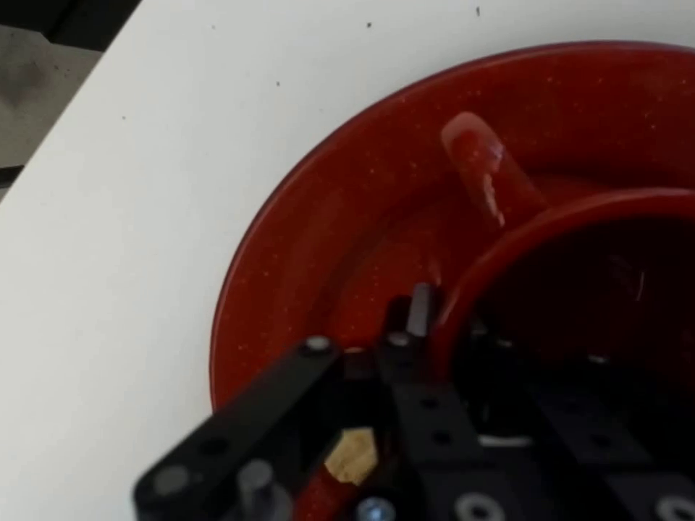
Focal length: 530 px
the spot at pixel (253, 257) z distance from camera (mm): 202
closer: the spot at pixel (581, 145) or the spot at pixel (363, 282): spot at pixel (581, 145)
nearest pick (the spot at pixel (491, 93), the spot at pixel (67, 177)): spot at pixel (491, 93)
